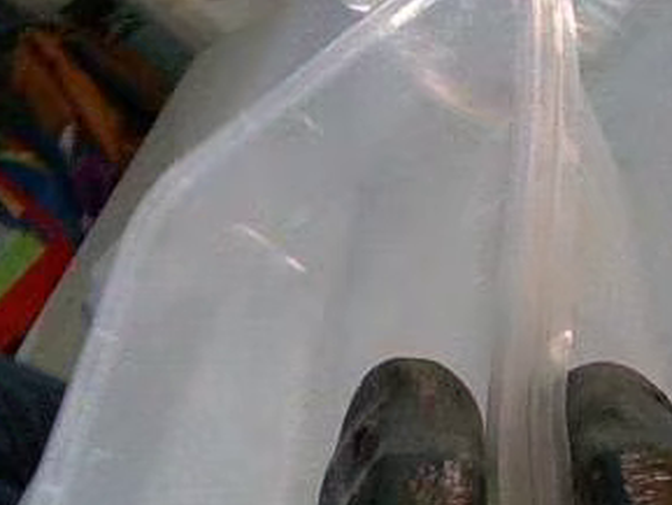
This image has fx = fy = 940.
The picture puts the point at (661, 466) at a depth of seven centimetres.
By my estimate, the point at (517, 436) is eight centimetres from the camera.
Comparing the point at (524, 375) with the point at (584, 496), the nearer to the camera is the point at (584, 496).
The point at (505, 482) lies at roughly eight centimetres from the camera.
By my estimate, the point at (452, 396) is eight centimetres from the camera.
The point at (484, 438) sits eight centimetres from the camera.
